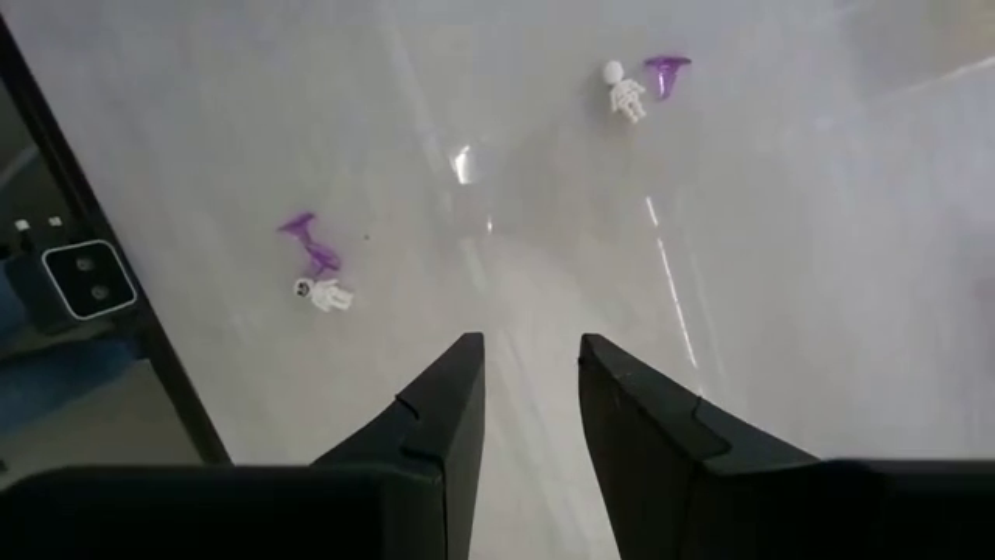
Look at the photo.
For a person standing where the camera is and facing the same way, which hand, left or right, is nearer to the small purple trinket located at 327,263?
Left
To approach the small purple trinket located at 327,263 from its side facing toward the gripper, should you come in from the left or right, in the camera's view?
Right
